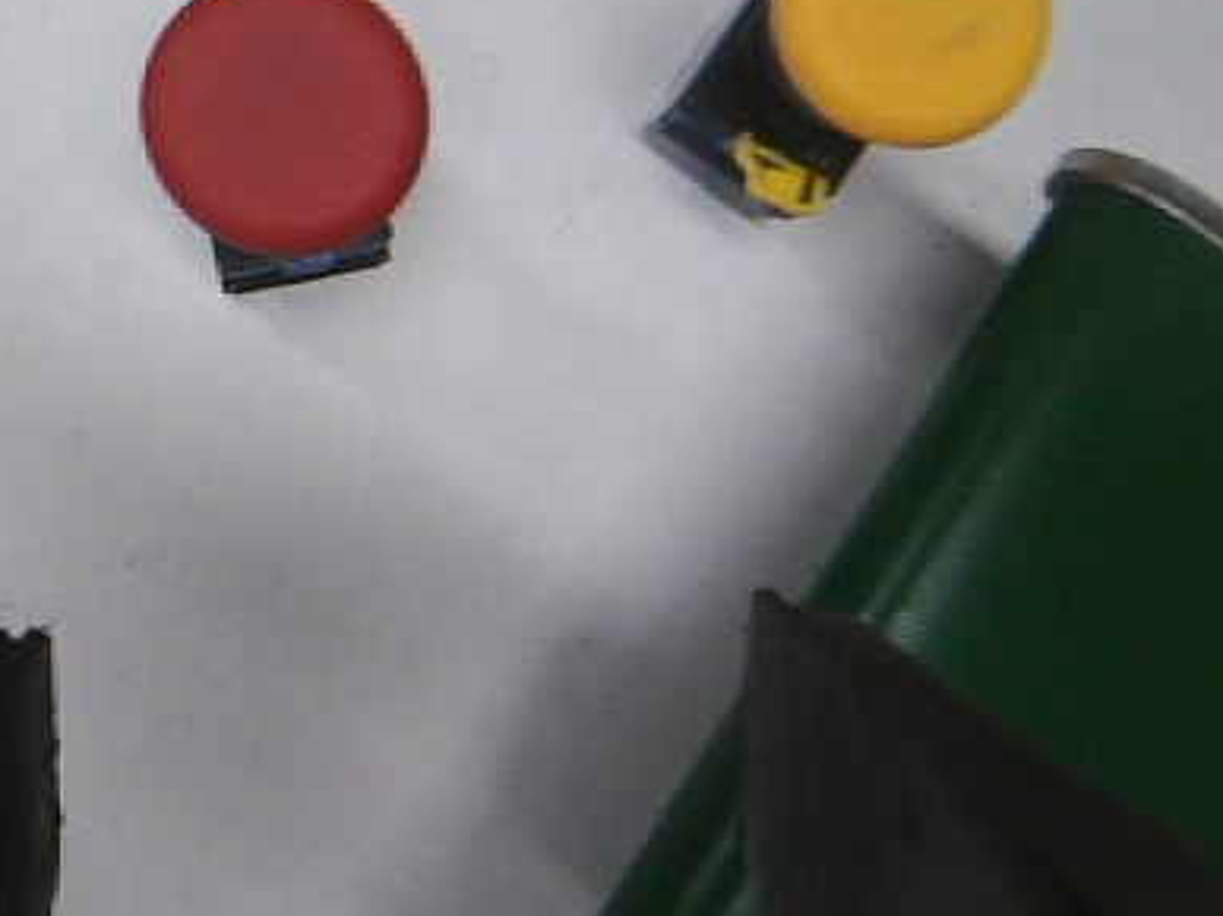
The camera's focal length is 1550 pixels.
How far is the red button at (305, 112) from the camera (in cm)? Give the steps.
Actual size ≈ 3.7 cm
Edge pixels: (143, 112), (425, 112)
Size in the image = 425 - 143 = 282 px
Distance = focal length * actual size / size in the image = 1550 * 3.7 / 282 = 20.3 cm
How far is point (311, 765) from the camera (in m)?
0.275
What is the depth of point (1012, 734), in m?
0.093
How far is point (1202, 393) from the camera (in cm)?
21.9
